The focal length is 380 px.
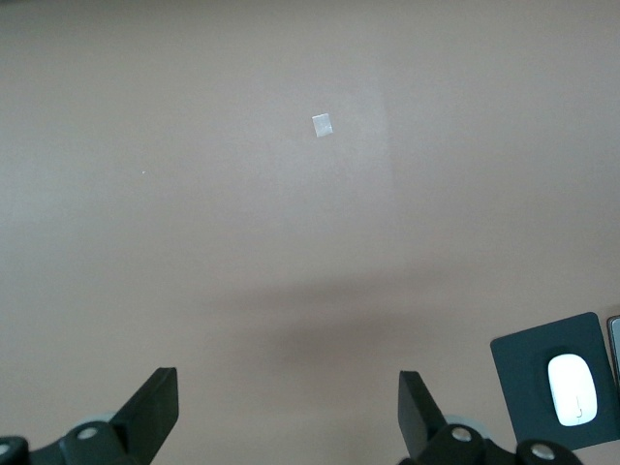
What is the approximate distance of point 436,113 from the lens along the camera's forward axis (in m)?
0.536

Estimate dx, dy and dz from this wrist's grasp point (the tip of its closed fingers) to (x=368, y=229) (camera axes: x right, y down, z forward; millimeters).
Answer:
(93, -74, 393)

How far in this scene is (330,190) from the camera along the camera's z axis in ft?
1.818

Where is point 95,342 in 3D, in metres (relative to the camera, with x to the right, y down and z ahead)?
(-0.348, 0.169, 0.595)

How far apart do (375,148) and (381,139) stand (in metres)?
0.015

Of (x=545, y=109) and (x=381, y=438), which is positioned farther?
(x=381, y=438)

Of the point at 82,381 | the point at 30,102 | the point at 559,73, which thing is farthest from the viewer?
the point at 82,381

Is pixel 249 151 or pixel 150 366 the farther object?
pixel 150 366

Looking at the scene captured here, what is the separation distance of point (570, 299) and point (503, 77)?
33.9cm

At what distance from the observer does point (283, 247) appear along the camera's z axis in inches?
22.29

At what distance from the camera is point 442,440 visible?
10.1cm

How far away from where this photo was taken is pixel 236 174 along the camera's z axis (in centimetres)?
55.8

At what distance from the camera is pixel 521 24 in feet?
1.699

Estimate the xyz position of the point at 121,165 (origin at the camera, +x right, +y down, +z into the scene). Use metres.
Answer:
(-0.290, -0.109, 0.565)

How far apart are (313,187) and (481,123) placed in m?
0.258

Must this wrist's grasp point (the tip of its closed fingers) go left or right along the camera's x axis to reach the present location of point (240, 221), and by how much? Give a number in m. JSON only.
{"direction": "left", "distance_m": 0.098}

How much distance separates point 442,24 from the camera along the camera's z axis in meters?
0.523

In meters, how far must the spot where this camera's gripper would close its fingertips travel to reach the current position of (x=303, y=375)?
0.449

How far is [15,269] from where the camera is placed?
589mm

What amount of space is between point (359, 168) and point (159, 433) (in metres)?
0.465

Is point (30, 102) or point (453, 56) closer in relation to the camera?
point (453, 56)

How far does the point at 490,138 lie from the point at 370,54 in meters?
0.209

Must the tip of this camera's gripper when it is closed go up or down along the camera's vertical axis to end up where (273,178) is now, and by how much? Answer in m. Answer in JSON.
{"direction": "up", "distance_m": 0.148}

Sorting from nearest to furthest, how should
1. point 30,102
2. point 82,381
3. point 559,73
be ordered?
point 559,73, point 30,102, point 82,381

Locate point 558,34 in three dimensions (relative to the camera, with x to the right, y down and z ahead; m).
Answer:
(0.341, -0.281, 0.517)

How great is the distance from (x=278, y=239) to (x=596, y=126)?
482 mm

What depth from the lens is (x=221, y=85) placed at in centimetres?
54.6
